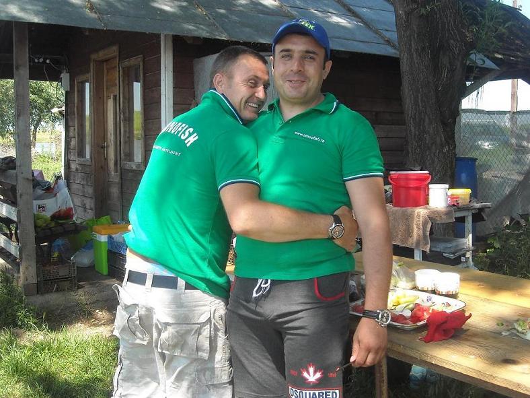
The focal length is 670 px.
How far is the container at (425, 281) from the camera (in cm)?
302.3
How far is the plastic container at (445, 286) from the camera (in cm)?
294.4
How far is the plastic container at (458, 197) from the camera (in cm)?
473.6
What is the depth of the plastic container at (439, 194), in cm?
452.6
